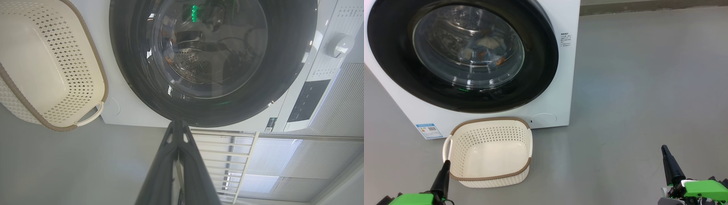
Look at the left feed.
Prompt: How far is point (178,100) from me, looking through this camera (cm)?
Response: 42.3

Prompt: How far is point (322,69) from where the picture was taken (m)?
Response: 0.343

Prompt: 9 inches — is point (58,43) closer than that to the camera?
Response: no

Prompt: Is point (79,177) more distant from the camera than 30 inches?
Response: no

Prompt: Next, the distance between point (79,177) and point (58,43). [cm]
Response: 44.3

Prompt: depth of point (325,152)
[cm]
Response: 68.9

